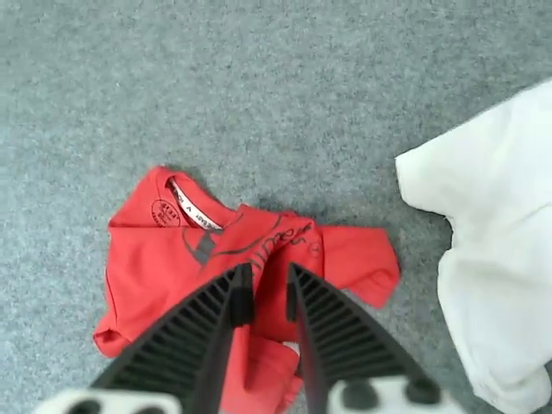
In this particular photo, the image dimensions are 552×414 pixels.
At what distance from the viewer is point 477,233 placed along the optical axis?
0.873 ft

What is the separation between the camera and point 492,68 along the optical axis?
0.320 metres

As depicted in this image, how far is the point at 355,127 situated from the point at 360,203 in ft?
0.224

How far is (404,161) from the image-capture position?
0.978ft

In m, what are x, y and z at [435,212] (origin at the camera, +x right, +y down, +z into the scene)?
(0.122, 0.003, 0.296)

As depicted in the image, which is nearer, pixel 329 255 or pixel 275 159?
pixel 329 255

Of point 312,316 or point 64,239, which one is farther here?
point 64,239

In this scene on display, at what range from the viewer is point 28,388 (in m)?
0.344

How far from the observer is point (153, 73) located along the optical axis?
396mm

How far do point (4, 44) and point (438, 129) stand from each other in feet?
1.608

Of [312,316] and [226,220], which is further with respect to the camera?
[226,220]

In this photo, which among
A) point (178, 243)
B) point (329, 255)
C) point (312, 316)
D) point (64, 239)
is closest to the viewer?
point (312, 316)

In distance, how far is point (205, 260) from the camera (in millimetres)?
304

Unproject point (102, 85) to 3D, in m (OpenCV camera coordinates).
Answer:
(-0.179, -0.127, 0.407)

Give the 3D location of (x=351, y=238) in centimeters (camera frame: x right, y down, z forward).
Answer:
(5.6, 2.2, 28.3)

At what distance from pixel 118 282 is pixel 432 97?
1.001 ft

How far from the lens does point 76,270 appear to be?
1.184ft

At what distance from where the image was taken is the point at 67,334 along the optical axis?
1.140 ft

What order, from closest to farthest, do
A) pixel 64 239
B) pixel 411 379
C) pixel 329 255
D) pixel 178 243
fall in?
pixel 411 379 < pixel 329 255 < pixel 178 243 < pixel 64 239

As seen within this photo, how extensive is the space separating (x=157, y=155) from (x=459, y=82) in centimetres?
27.4

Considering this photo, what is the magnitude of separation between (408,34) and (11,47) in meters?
0.440

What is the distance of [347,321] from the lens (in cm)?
10.0

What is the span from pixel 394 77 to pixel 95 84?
301 mm
